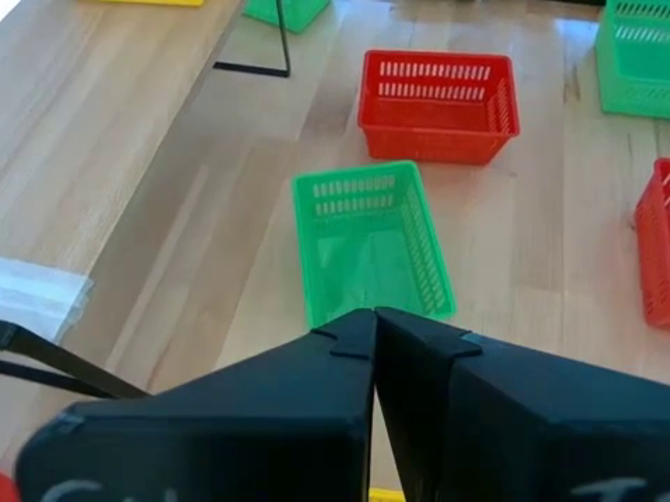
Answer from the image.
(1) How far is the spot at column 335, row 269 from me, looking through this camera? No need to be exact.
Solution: 434 millimeters
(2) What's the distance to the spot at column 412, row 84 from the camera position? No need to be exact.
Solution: 517 millimeters
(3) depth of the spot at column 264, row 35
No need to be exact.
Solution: 621 millimeters
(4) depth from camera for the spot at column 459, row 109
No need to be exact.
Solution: 530 millimeters
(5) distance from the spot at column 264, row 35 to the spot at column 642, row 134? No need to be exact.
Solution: 489 millimeters
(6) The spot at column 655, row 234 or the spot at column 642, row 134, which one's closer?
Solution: the spot at column 655, row 234
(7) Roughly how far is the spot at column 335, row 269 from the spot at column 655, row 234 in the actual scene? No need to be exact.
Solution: 290 millimeters
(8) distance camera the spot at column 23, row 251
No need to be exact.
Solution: 274 millimeters
